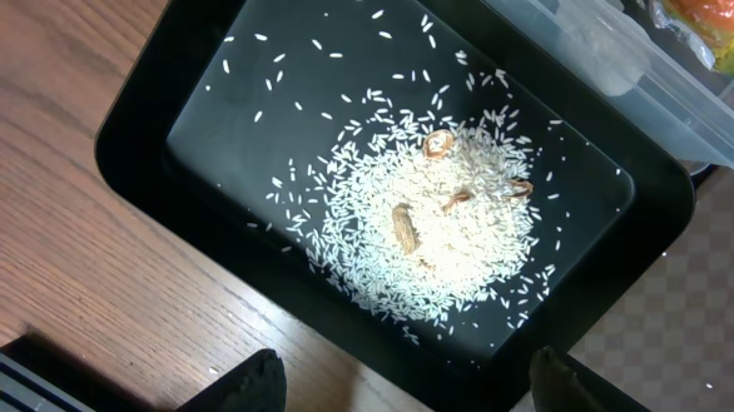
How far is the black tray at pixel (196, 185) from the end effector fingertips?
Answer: About 0.210 m from the black tray.
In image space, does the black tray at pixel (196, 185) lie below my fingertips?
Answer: No.
